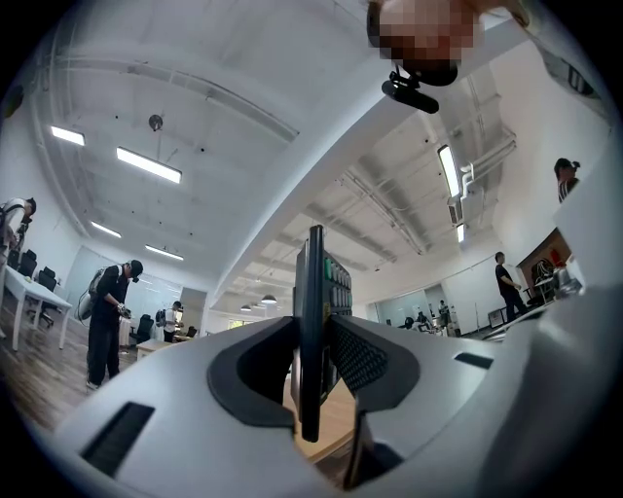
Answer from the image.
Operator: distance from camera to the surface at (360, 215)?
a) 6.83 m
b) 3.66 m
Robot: b
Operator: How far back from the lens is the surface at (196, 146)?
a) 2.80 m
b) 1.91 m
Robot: b
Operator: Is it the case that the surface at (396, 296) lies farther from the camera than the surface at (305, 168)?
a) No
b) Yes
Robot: b
